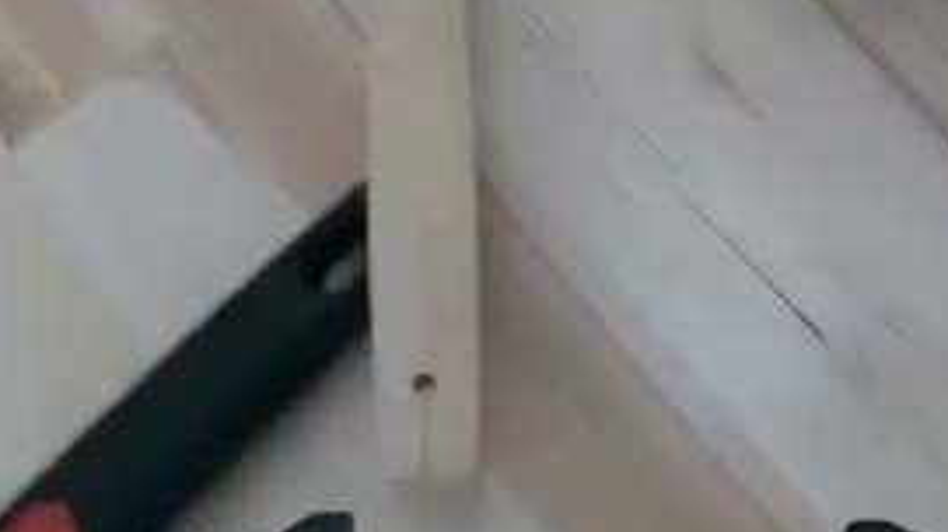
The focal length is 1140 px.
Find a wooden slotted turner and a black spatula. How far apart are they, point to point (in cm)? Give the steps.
Wooden slotted turner: at (418, 260), depth ≈ 21.6 cm
Black spatula: at (131, 505), depth ≈ 21.9 cm
Difference across the image ≈ 7.2 cm
Depth difference = 21.9 − 21.6 = 0.3 cm
Straight-line distance = √(difference across the image² + depth difference²) = √(7.2² + 0.3²) = 7.2 cm
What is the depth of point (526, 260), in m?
0.235
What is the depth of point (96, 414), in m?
0.242
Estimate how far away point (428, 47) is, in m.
0.232
